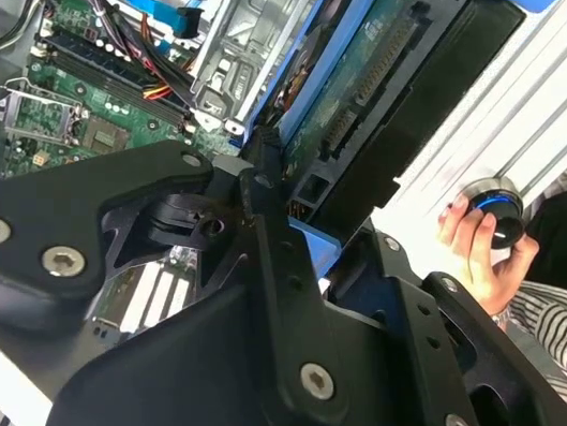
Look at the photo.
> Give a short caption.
A black robotic gripper hovers over exposed computer parts while someone holds a round knob.
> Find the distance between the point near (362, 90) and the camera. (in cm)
10.2
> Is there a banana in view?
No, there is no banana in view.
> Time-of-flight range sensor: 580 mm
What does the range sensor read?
580 mm
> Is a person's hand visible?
Yes, on the right.
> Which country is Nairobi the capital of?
Nairobi is the capital of Kenya.
